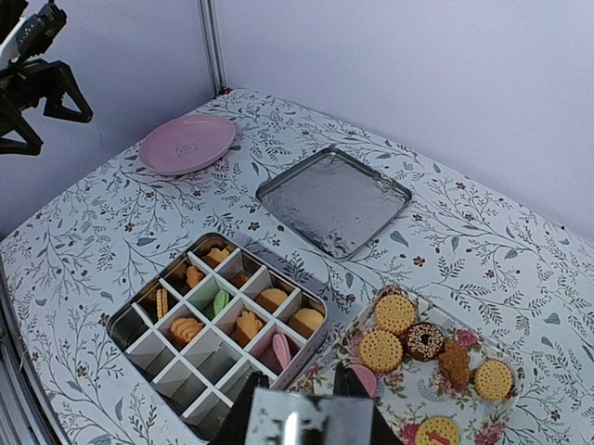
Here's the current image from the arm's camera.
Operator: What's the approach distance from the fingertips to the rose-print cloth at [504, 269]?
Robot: 25.1 centimetres
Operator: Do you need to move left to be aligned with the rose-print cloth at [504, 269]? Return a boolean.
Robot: false
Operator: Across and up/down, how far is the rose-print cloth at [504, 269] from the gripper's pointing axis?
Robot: 29.2 centimetres to the right, then 13.7 centimetres down
